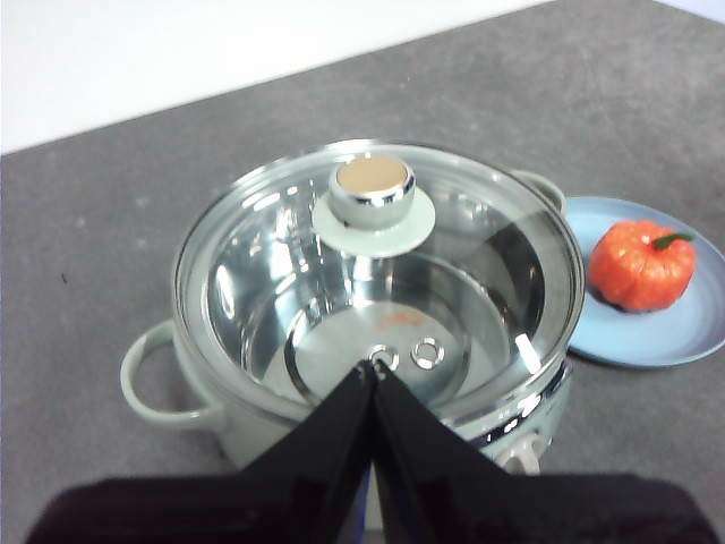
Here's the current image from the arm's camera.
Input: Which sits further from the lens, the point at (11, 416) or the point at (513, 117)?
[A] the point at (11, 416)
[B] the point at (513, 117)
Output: [B]
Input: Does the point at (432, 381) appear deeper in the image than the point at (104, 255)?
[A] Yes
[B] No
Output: [B]
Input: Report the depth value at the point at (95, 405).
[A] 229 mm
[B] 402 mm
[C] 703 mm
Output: [B]
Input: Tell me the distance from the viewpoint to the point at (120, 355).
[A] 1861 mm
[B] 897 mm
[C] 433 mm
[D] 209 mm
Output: [C]
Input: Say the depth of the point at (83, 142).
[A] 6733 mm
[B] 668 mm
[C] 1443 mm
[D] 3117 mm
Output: [B]
